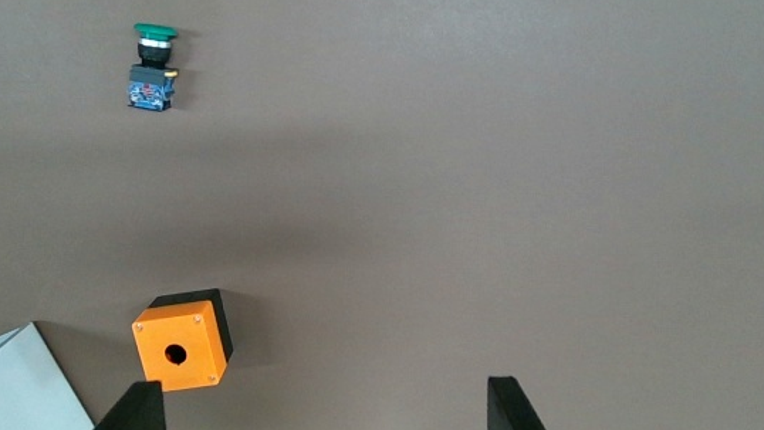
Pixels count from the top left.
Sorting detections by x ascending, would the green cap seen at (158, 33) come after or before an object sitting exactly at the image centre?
Before.
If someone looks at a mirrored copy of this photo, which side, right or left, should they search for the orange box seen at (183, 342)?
Right.
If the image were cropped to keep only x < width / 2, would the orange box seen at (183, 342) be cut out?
No.
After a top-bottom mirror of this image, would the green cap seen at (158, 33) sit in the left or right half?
Left.
